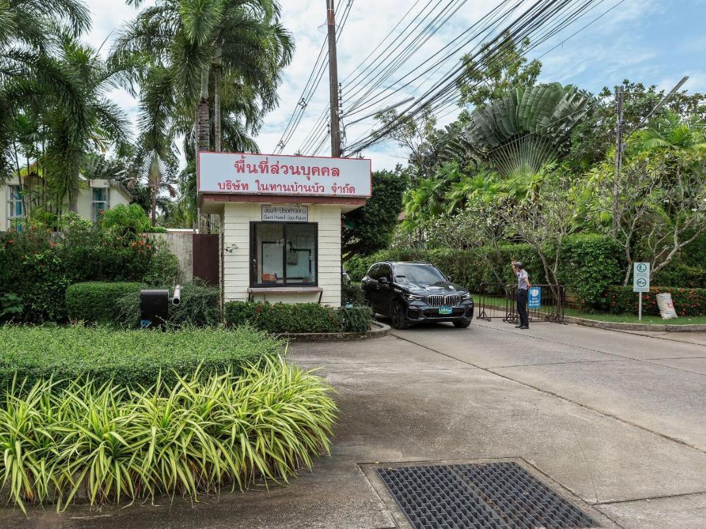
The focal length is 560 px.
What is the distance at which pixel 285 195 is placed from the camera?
12.1 metres

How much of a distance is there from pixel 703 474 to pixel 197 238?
11982 millimetres

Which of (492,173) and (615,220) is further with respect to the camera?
(492,173)

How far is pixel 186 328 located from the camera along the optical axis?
685cm

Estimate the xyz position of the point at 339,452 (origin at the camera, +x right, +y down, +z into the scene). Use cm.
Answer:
(-12, 164, 493)

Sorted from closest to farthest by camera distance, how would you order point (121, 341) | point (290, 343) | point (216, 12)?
point (121, 341) → point (290, 343) → point (216, 12)

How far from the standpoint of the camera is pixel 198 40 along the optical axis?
1641 cm

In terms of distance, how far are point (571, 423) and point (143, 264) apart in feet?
33.5

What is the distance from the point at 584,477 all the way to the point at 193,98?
53.0 ft

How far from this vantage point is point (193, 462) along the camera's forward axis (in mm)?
3993

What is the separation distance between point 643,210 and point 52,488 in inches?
615

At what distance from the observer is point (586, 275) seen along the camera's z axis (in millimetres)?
16603

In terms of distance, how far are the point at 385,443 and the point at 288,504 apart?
1526 mm

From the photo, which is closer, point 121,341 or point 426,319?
point 121,341

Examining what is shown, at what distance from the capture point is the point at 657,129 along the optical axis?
19249 mm

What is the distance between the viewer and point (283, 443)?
4.34m

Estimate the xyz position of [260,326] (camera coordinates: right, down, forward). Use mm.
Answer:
(-1950, 1309, 11783)

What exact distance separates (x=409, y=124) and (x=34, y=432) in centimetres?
3408

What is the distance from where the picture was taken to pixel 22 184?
2999cm

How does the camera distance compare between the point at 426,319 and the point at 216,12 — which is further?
the point at 216,12

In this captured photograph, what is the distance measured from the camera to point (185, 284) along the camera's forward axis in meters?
12.8

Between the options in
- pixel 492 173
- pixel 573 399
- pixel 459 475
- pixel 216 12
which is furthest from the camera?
pixel 492 173

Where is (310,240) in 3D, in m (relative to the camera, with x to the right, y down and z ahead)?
(-0.96, -0.54, 12.72)
